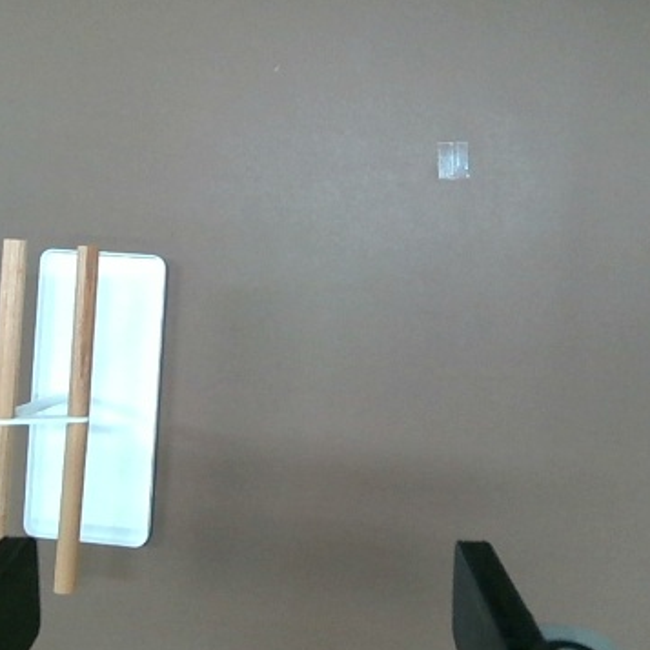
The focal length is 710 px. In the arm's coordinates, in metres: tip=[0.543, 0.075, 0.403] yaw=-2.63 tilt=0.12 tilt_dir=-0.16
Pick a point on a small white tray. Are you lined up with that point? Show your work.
Small white tray: pixel (132, 279)
Going straight down, the gripper lands at: (328, 357)
Offset right in the picture: about -0.159 m
Offset up in the picture: about 0.065 m
Picture right, in the arm's axes = (cos(yaw), sin(yaw)) = (cos(-2.63), sin(-2.63)) = (-0.872, -0.490)
Picture up, in the arm's axes = (-sin(yaw), cos(yaw)) = (0.490, -0.872)
Move = offset right * picture right + offset up * picture up = -0.159 * (-0.872, -0.490) + 0.065 * (0.490, -0.872) = (0.170, 0.021) m
Target = tip + move = (0.543, 0.075) + (0.170, 0.021) = (0.713, 0.096) m
Length of the move = sqrt(0.170^2 + 0.021^2) = 0.171 m
Lined up (within 0.02 m)? 0.171 >= 0.02, so no
